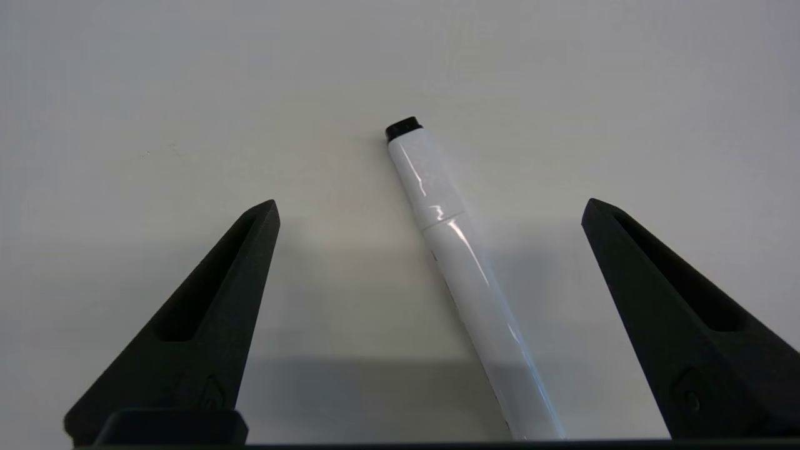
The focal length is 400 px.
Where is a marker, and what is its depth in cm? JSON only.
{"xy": [462, 275], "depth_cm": 13.3}
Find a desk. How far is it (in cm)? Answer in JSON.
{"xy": [124, 94], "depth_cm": 14.4}
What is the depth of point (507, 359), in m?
0.129
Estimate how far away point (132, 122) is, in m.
0.143
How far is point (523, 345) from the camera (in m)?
0.133
